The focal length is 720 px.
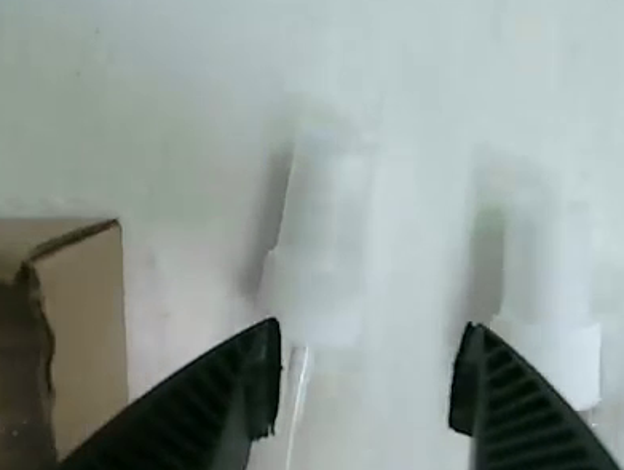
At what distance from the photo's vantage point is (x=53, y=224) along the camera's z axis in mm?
164

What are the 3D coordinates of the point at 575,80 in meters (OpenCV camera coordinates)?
(0.061, -0.036, 0.168)

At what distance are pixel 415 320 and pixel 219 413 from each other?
7.0 cm

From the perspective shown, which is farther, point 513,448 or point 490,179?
point 490,179

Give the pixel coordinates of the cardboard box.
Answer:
[75, 306]

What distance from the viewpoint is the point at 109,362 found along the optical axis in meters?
0.163

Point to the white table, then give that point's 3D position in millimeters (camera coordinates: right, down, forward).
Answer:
[567, 31], at (59, -47, 168)

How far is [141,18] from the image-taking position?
0.170 m

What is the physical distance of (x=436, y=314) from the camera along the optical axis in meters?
0.170

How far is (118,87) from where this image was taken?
17.1 centimetres

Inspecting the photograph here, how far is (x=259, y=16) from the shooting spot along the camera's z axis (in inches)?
6.67

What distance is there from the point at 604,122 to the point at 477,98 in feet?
0.098

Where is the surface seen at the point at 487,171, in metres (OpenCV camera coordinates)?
(0.041, -0.015, 0.169)

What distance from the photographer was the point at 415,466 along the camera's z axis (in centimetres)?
17.2

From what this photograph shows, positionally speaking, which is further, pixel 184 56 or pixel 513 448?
pixel 184 56

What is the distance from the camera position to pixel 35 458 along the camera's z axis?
169 mm

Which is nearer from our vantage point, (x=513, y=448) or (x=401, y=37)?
(x=513, y=448)

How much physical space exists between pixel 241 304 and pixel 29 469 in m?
0.063
